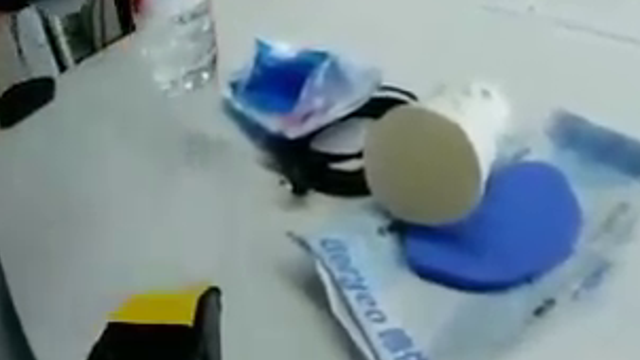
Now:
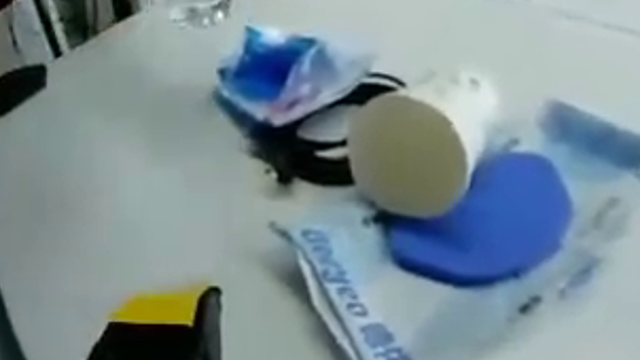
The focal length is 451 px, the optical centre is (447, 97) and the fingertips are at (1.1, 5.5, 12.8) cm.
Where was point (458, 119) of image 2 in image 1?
[472, 130]
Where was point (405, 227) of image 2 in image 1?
[420, 235]
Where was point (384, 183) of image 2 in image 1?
[400, 193]
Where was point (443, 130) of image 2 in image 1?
[458, 141]
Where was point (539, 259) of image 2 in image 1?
[551, 264]
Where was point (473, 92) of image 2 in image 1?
[485, 103]
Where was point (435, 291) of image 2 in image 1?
[451, 296]
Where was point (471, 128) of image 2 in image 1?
[484, 139]
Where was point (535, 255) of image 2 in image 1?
[547, 260]
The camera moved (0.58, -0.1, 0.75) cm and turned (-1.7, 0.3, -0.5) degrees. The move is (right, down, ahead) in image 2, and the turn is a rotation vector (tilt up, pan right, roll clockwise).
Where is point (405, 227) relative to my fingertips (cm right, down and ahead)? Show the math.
Match in image 1: (420, 235)
Lens distortion: small
Without the rotation = (420, 235) rotated by (1.7, -0.3, 0.5) degrees = (417, 220)
Disparity in x = 417 - 405 = 12 px
Pixels from centre = 417 - 447 = -30 px
Depth = (focal length * move right - pixels from centre * move ahead) / disparity = (451 * 0.58 - (-30) * 0.75) / 12 = (261.58 - (-22.5)) / 12 = 284.08 / 12 = 23.7 cm
Right of the camera ~ -2.3 cm
Down from the camera ~ 7.1 cm
Offset = (right, down, depth) - fingertips = (-2.3, 7.1, 23.7) - (1.1, 5.5, 12.8) = (-3.4, 1.6, 10.9) cm
Between the fingers? no
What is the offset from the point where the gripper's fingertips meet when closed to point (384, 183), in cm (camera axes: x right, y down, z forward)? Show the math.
Match in image 1: (400, 193)
Lens distortion: small
Without the rotation = (400, 193) rotated by (1.7, -0.3, 0.5) degrees = (397, 179)
Disparity in x = 397 - 384 = 13 px
Pixels from centre = 397 - 447 = -50 px
Depth = (focal length * move right - pixels from centre * move ahead) / disparity = (451 * 0.58 - (-50) * 0.75) / 13 = (261.58 - (-37.5)) / 13 = 299.08 / 13 = 23.0 cm
Right of the camera = (x - centre x) * depth / focal length = (384 - 447) * 23.0 / 451 = -3.2 cm
Down from the camera = (y - centre y) * depth / focal length = (183 - 97) * 23.0 / 451 = 4.4 cm
Offset = (right, down, depth) - fingertips = (-3.2, 4.4, 23.0) - (1.1, 5.5, 12.8) = (-4.3, -1.1, 10.2) cm
Between the fingers? no
